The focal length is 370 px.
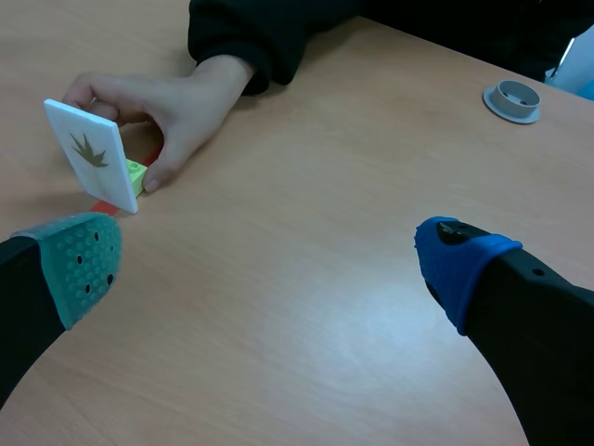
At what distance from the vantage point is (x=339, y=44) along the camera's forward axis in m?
0.53

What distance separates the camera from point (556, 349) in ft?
0.21

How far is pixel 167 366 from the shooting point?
0.26m

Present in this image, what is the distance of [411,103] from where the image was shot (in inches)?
18.56

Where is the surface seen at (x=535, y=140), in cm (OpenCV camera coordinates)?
(30.2, -10.4, 46.5)

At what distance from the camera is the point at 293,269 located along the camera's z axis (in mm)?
311

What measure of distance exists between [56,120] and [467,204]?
1.240 ft

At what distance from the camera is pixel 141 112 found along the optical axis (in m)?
0.33

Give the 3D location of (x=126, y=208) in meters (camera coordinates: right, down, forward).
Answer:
(-0.154, -0.011, 0.316)

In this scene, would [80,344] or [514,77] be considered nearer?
[80,344]

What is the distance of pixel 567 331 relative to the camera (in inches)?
2.43

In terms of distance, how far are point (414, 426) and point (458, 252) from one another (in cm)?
21.8

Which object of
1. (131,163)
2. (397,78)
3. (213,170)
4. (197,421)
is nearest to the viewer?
(197,421)

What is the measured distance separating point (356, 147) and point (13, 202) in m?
0.33

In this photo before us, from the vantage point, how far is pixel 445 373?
0.28 metres

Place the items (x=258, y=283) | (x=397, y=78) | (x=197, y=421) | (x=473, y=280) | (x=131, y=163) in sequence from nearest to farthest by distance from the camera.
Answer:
1. (x=473, y=280)
2. (x=197, y=421)
3. (x=258, y=283)
4. (x=131, y=163)
5. (x=397, y=78)

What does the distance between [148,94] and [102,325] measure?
0.628 ft

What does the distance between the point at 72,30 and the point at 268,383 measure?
0.49 m

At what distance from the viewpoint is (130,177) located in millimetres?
288

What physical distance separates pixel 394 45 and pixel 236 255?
0.43 meters

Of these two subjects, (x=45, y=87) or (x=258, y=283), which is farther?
(x=45, y=87)

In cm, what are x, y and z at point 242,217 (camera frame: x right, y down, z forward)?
(-5.5, -0.3, 33.4)

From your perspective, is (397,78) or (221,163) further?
(397,78)
